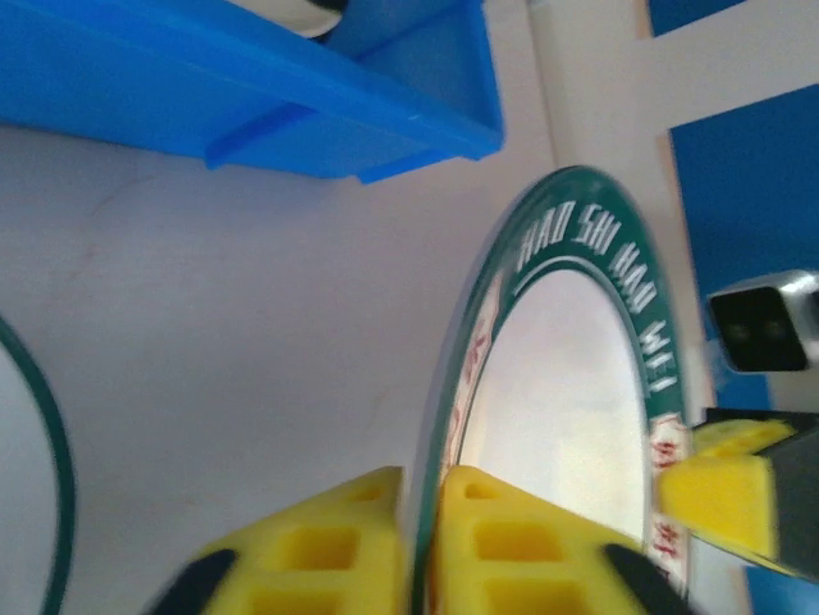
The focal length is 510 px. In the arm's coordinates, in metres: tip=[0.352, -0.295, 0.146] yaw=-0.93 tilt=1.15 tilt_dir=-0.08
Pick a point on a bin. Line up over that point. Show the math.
Bin: at (255, 77)
Where the gripper would land: (98, 483)
Gap right in the image ≈ -0.021 m (measured parallel to the ground, though from here the point appears right of the landing spot)
Gap up in the image ≈ 0.098 m
Image right, in the arm's axes = (cos(yaw), sin(yaw)) = (cos(-0.93), sin(-0.93)) = (0.598, -0.802)
Image up, in the arm's axes = (-sin(yaw), cos(yaw)) = (0.802, 0.598)
Move = gap right × image right + gap up × image up = -0.021 × (0.598, -0.802) + 0.098 × (0.802, 0.598) = (0.066, 0.075) m
New position = tip + move = (0.352, -0.295) + (0.066, 0.075) = (0.418, -0.220) m
Distance to move = √(0.066² + 0.075²) = 0.100 m
Lined up to begin with (within 0.02 m)? 0.100 ≥ 0.02, so no
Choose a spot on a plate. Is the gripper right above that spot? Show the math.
Plate: at (576, 373)
Where the gripper would land: (98, 483)
Gap right in the image ≈ 0.090 m
Gap up in the image ≈ 0.034 m
Image right, in the arm's axes = (cos(yaw), sin(yaw)) = (cos(-0.93), sin(-0.93)) = (0.598, -0.802)
Image up, in the arm's axes = (-sin(yaw), cos(yaw)) = (0.802, 0.598)
Move = gap right × image right + gap up × image up = 0.090 × (0.598, -0.802) + 0.034 × (0.802, 0.598) = (0.081, -0.052) m
New position = tip + move = (0.352, -0.295) + (0.081, -0.052) = (0.433, -0.347) m
Distance to move = √(0.081² + (-0.052)²) = 0.096 m
Lined up (within 0.02 m)? 0.096 ≥ 0.02, so no
